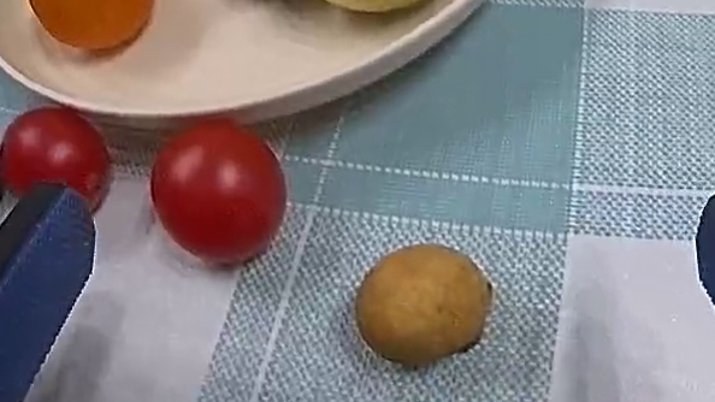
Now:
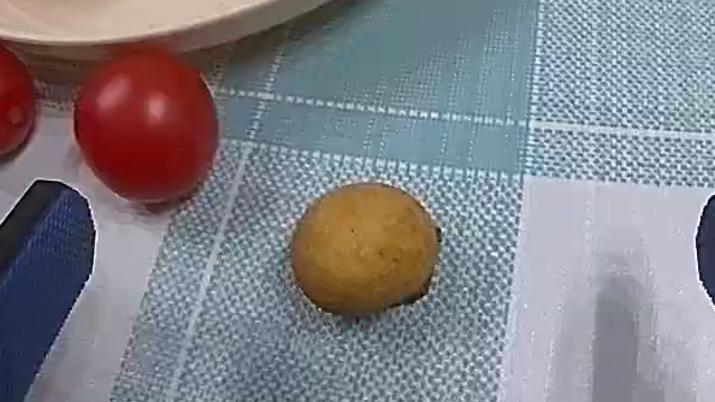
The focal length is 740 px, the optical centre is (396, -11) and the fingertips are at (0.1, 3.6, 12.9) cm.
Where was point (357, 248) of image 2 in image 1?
[417, 303]
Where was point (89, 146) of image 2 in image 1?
[165, 209]
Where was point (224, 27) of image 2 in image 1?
[289, 100]
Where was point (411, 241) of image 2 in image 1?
[466, 297]
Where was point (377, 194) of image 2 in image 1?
[434, 254]
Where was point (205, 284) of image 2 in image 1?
[273, 336]
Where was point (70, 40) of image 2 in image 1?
[143, 111]
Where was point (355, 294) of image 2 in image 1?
[415, 345]
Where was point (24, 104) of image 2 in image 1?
[100, 170]
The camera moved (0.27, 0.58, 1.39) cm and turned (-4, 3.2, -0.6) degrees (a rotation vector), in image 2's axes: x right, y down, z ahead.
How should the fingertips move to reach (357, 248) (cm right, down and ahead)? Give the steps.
In image 1: (417, 303)
Lens distortion: too large to triangulate
Depth ≈ 11.8 cm
Right of the camera ≈ -0.7 cm
Down from the camera ≈ 4.3 cm
Offset = (right, down, depth) − fingertips = (-0.7, 4.3, 11.8) − (0.1, 3.6, 12.9) = (-0.8, 0.7, -1.1) cm
Between the fingers? yes
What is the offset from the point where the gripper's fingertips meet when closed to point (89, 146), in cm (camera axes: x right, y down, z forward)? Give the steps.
In image 1: (165, 209)
Lens distortion: too large to triangulate
Depth ≈ 13.7 cm
Right of the camera ≈ -6.1 cm
Down from the camera ≈ 3.1 cm
Offset = (right, down, depth) − fingertips = (-6.1, 3.1, 13.7) − (0.1, 3.6, 12.9) = (-6.2, -0.5, 0.8) cm
Between the fingers? no
